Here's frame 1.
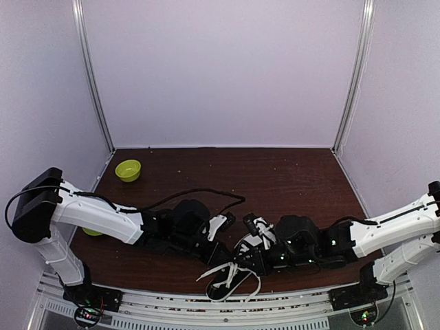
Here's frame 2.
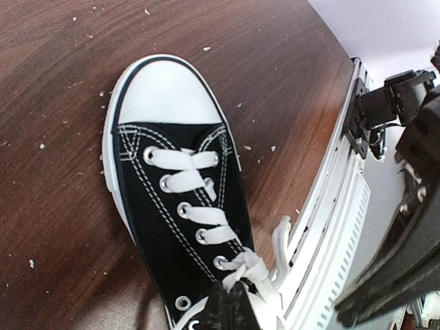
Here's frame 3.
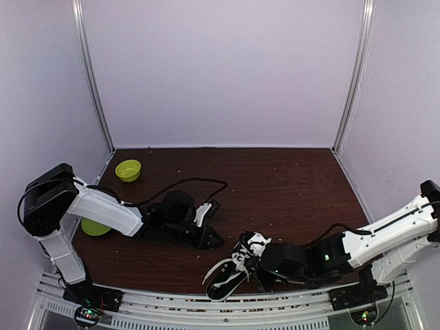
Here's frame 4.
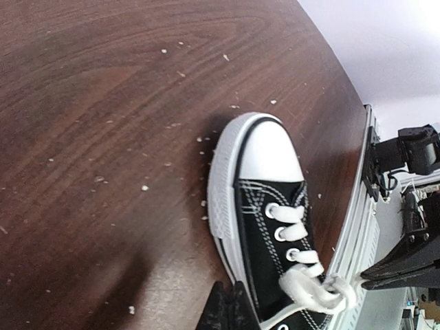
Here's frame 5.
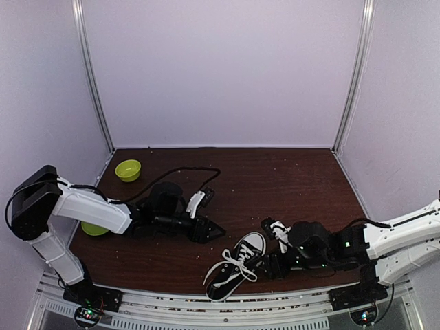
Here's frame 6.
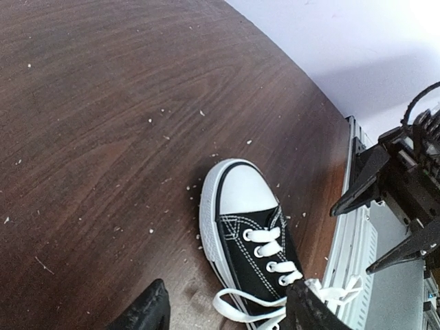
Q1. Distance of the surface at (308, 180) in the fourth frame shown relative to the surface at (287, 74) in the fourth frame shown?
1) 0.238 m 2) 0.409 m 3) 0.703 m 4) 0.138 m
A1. 4

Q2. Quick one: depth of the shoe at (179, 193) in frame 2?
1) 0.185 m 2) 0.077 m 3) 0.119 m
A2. 3

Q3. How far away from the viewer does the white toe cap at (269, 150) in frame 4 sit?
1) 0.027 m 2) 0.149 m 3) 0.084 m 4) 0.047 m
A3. 2

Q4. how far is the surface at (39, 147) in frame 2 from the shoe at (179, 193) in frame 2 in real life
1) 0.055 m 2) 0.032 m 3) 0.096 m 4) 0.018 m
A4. 3

